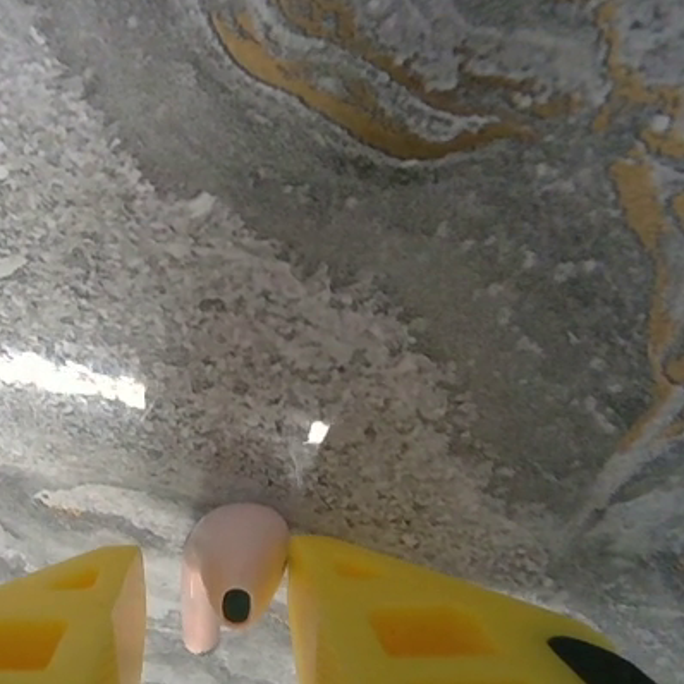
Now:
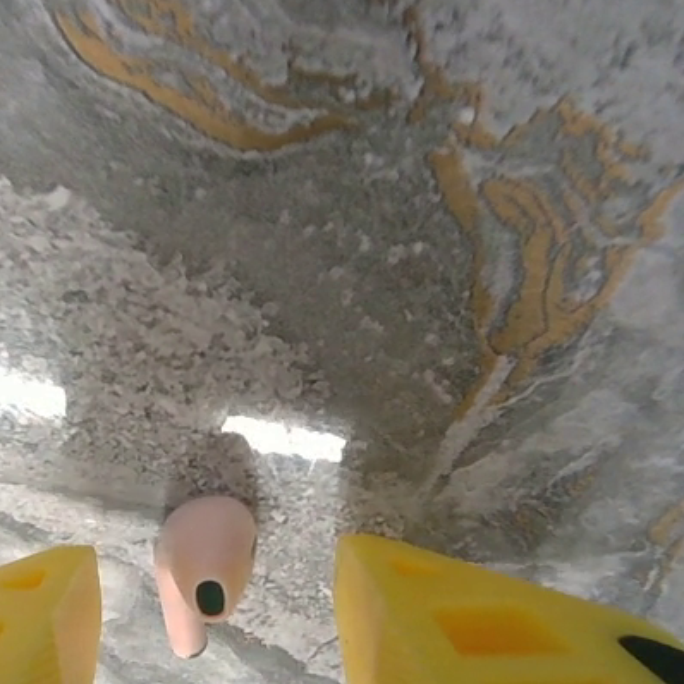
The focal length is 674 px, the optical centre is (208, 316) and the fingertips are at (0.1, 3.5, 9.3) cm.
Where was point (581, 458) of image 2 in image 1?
out of view
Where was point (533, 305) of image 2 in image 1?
out of view
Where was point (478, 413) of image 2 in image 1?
[644, 445]
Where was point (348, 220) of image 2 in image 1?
[512, 235]
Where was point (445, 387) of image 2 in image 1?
[608, 416]
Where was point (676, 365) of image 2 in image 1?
out of view
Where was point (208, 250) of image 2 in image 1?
[356, 262]
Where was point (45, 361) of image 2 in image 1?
[176, 369]
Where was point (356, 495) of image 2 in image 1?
[497, 524]
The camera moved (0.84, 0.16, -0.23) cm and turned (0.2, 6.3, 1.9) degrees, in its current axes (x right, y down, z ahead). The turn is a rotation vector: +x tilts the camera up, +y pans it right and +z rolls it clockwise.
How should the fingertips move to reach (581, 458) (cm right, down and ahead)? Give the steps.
In image 1: out of view, so can't triangulate
Depth by eye ≈ 8.7 cm
Right of the camera = (x - centre x) * depth / focal length = (581 - 208) * 8.7 / 674 = 4.8 cm
Down from the camera = (y - centre y) * depth / focal length = (458 - 316) * 8.7 / 674 = 1.8 cm
From the fingertips = (right, down, depth) - fingertips = (4.8, 1.8, 8.7) - (0.1, 3.5, 9.3) = (4.7, -1.7, -0.6) cm
Between the fingers? maybe
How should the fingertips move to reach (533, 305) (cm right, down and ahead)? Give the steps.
In image 1: out of view, so can't triangulate
Depth by eye ≈ 8.0 cm
Right of the camera = (x - centre x) * depth / focal length = (533 - 208) * 8.0 / 674 = 3.9 cm
Down from the camera = (y - centre y) * depth / focal length = (305 - 316) * 8.0 / 674 = -0.1 cm
From the fingertips = (right, down, depth) - fingertips = (3.9, -0.1, 8.0) - (0.1, 3.5, 9.3) = (3.8, -3.6, -1.3) cm
Between the fingers? no
